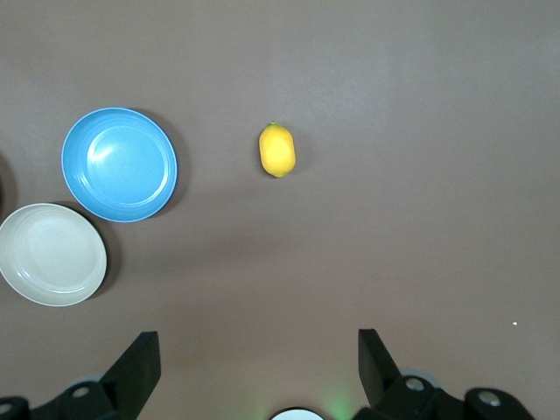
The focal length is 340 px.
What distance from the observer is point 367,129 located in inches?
23.65

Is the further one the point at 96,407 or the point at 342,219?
the point at 342,219

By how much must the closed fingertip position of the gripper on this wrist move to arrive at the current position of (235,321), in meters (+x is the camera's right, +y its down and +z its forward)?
(-0.082, 0.161, 0.514)

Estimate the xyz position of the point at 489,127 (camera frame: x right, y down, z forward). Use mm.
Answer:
(373, -151, 603)

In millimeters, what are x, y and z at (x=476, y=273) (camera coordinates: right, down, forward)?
(383, 122, 663)

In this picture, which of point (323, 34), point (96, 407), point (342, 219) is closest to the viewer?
point (96, 407)

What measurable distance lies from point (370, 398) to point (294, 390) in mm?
661

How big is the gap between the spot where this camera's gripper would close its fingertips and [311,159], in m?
0.477

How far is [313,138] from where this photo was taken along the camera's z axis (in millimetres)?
603

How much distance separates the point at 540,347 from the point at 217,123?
79.4 centimetres

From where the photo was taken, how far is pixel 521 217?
639 millimetres

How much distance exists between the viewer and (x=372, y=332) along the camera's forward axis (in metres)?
0.143

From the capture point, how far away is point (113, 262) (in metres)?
0.648

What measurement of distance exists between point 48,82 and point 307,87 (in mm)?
446

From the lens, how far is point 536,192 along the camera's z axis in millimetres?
629

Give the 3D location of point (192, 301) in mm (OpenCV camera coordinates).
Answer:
(-177, 178, 667)

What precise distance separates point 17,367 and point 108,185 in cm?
44.8

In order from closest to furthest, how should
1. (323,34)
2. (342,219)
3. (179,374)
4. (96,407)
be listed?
(96,407) → (323,34) → (342,219) → (179,374)

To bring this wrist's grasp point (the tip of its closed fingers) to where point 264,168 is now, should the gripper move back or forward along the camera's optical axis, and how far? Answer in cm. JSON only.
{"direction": "forward", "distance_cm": 41.3}

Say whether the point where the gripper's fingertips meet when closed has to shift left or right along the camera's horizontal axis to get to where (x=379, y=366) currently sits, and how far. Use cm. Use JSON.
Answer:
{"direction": "right", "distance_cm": 4.5}

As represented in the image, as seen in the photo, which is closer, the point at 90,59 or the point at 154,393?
the point at 90,59

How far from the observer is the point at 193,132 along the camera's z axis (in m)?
0.598

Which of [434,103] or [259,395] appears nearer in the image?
[434,103]

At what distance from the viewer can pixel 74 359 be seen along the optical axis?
0.692 meters

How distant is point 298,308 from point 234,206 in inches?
9.46

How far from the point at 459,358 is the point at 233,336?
0.475 metres

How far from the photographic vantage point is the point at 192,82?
58.0cm
